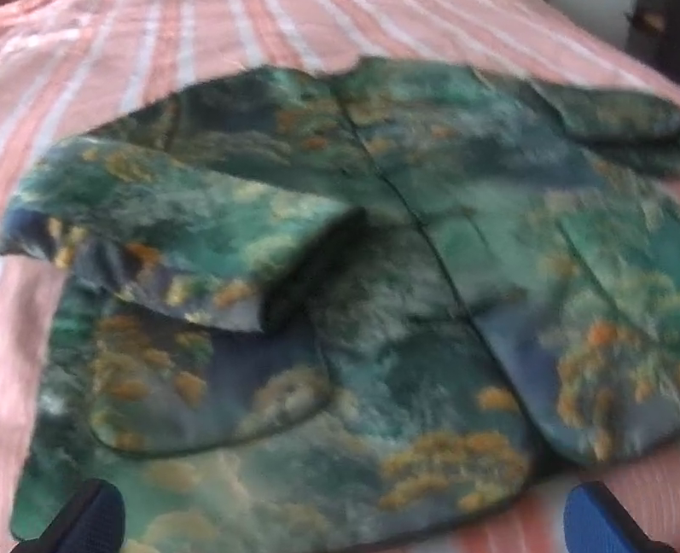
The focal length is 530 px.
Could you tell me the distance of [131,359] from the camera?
29.7cm

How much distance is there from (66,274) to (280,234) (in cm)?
18.9

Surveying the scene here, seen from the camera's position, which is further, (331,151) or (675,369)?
(331,151)

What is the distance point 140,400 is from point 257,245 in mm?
125

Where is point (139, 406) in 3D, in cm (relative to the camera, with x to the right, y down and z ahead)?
(-11.2, 7.1, 27.4)

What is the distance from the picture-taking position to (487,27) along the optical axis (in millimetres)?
969

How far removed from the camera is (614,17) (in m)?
1.84

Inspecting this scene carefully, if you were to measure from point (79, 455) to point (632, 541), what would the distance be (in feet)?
0.86

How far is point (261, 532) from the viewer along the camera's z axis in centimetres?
22.5

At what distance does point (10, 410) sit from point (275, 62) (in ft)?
2.11

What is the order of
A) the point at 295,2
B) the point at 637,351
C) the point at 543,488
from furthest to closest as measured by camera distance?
1. the point at 295,2
2. the point at 637,351
3. the point at 543,488

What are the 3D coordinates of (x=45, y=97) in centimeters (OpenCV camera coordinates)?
(-46.9, -30.1, 72.4)

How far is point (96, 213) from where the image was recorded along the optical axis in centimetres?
36.8

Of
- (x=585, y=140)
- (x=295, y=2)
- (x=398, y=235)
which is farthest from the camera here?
(x=295, y=2)

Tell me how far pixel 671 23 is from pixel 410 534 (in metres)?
2.18

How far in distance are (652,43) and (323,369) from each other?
89.80 inches

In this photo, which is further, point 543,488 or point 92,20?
point 92,20

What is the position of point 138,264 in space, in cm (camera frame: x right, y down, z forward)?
(-13.3, -1.0, 33.2)

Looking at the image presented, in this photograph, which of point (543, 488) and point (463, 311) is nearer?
point (543, 488)

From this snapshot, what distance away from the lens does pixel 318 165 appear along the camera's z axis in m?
0.48

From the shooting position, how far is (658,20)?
5.848 feet

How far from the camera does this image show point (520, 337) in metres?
0.31

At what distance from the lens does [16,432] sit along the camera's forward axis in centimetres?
28.7
